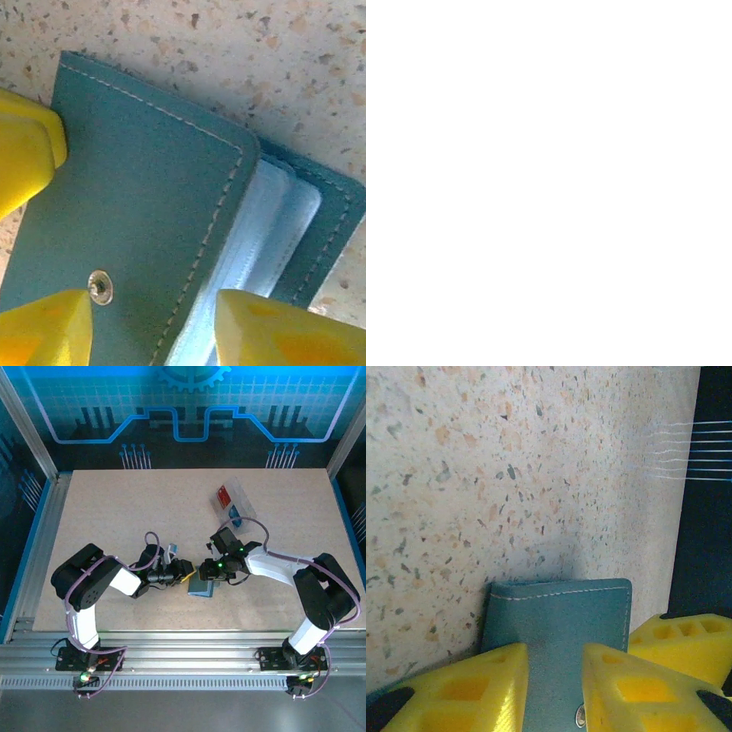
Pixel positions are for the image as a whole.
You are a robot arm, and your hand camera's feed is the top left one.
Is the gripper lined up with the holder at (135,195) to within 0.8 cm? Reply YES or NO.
NO
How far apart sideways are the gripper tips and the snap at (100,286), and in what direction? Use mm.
left: 13 mm
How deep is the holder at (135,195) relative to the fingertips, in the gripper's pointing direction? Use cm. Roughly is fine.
about 2 cm
